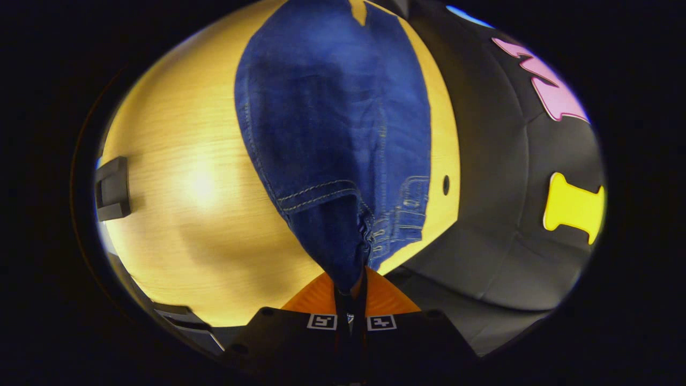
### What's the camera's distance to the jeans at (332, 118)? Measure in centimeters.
About 14 cm

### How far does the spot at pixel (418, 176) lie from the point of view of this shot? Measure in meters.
About 0.26 m

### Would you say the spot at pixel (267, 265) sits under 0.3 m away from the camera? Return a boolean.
True

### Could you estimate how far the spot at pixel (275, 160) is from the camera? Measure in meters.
About 0.12 m

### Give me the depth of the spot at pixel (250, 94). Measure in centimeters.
About 10 cm

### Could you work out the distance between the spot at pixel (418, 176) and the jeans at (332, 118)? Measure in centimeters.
About 18 cm

